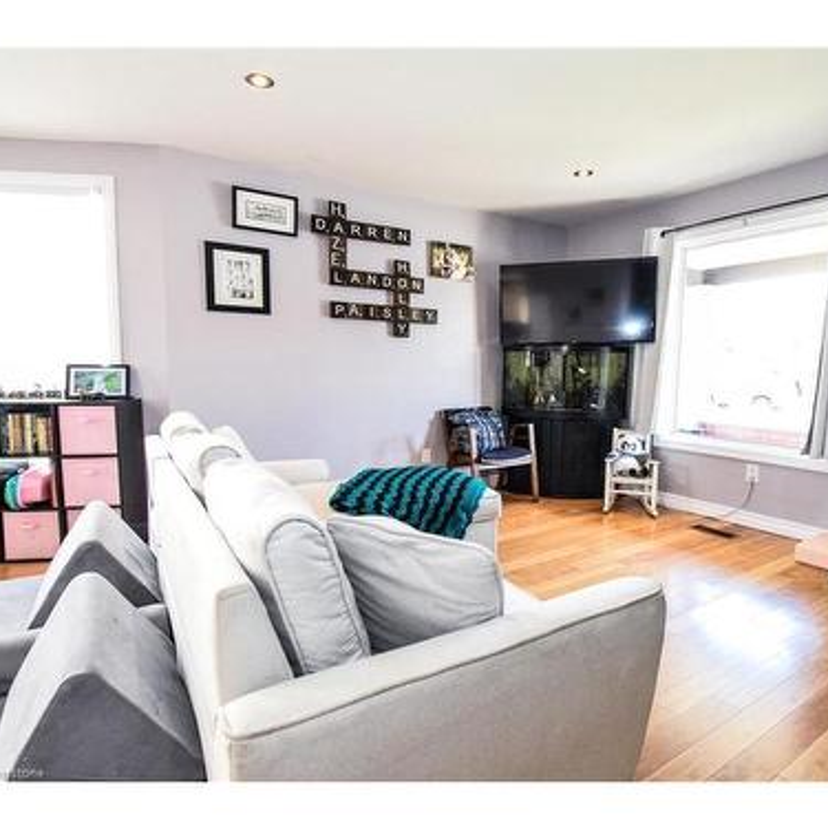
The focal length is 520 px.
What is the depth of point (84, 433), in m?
2.82
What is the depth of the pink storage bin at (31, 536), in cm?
283.6
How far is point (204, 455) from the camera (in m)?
1.53
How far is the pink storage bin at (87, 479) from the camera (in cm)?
285.0
